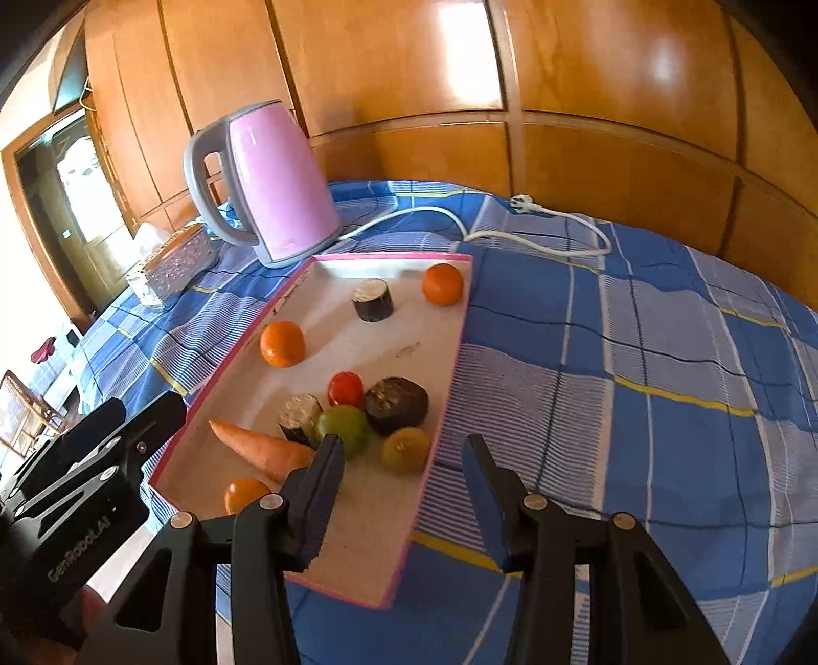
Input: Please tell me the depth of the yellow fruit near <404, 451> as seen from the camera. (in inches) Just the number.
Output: 6.6
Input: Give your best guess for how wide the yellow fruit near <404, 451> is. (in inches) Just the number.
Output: 1.0
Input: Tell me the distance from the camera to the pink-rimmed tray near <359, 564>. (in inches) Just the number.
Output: 5.6
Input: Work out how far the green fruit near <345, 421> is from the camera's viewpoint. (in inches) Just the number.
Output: 7.0
